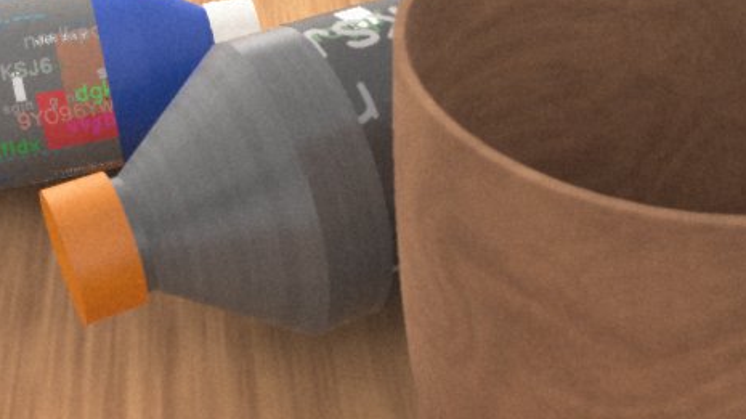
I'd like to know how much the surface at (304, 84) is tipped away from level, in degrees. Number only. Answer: 16
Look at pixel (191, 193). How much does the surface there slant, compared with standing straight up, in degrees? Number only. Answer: 40
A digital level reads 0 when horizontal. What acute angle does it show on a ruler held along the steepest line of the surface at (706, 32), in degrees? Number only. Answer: 89
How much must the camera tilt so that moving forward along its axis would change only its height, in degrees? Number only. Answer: 49
